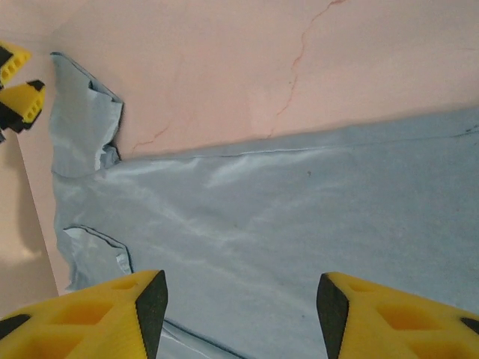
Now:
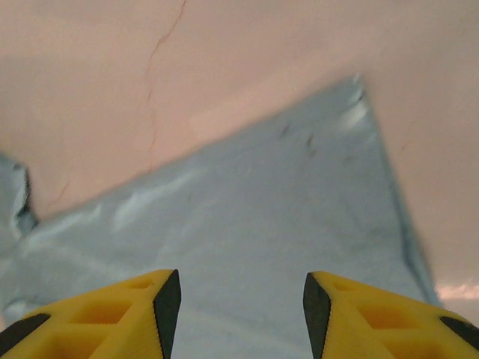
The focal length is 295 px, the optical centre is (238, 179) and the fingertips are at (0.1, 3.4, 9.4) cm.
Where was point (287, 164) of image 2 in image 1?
[450, 166]
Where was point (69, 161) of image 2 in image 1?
[175, 108]
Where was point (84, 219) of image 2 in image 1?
[175, 168]
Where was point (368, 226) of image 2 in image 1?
out of view
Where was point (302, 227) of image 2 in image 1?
[440, 236]
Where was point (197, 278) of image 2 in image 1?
[286, 255]
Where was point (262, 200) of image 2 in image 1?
[400, 196]
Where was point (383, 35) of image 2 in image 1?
out of view
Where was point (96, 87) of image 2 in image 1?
[236, 39]
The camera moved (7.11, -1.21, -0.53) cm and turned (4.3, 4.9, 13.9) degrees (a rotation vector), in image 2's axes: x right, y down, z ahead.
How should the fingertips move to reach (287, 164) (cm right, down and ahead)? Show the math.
Same point in image 1: (450, 166)
Lens distortion: small
With the camera's turn undone = (450, 166) rotated by (-4.3, -4.9, -13.9) degrees = (407, 143)
Parallax in x = 407 - 287 = 120 px
Pixels from centre = 407 - 238 = 169 px
Depth = (focal length * move right - pixels from centre * move ahead) / parallax = (295 * 7.11 - 169 * (-0.53)) / 120 = (2097.45 - (-89.57)) / 120 = 2187.02 / 120 = 18.2 cm
Right of the camera = (x - centre x) * depth / focal length = (287 - 238) * 18.2 / 295 = 3.0 cm
Down from the camera = (y - centre y) * depth / focal length = (164 - 179) * 18.2 / 295 = -0.9 cm
From the fingertips = (right, down, depth) - fingertips = (3.0, -0.9, 18.2) - (0.1, 3.4, 9.4) = (2.9, -4.3, 8.8) cm
Between the fingers? no
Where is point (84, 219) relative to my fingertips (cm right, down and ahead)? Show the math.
Same point in image 1: (175, 168)
Lens distortion: small
With the camera's turn undone = (175, 168) rotated by (-4.3, -4.9, -13.9) degrees = (150, 209)
Parallax in x = 150 - 84 = 66 px
Pixels from centre = 150 - 238 = -88 px
Depth = (focal length * move right - pixels from centre * move ahead) / parallax = (295 * 7.11 - (-88) * (-0.53)) / 66 = (2097.45 - 46.64) / 66 = 2050.81 / 66 = 31.1 cm
Right of the camera = (x - centre x) * depth / focal length = (84 - 238) * 31.1 / 295 = -16.2 cm
Down from the camera = (y - centre y) * depth / focal length = (219 - 179) * 31.1 / 295 = 4.2 cm
From the fingertips = (right, down, depth) - fingertips = (-16.2, 4.2, 31.1) - (0.1, 3.4, 9.4) = (-16.3, 0.8, 21.7) cm
Between the fingers? no
